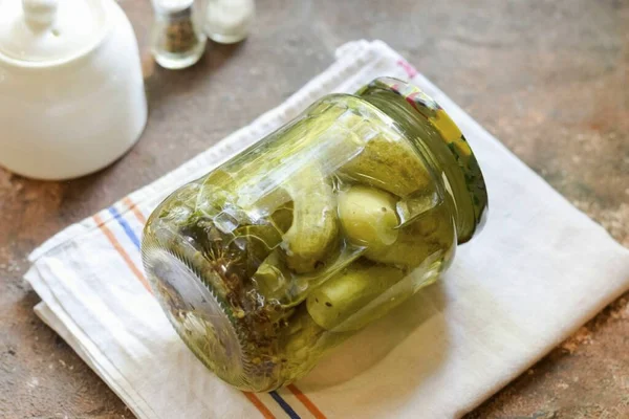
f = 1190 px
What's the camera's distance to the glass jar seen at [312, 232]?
It's 53.1 cm away.
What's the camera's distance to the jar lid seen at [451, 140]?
It's 56.5 cm away.
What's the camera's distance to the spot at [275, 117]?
It's 68.6 cm away.
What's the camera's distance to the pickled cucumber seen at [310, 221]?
It's 53.3 cm away.
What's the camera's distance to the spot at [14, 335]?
It's 60.7 cm away.
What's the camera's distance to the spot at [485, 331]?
It's 60.9 cm away.
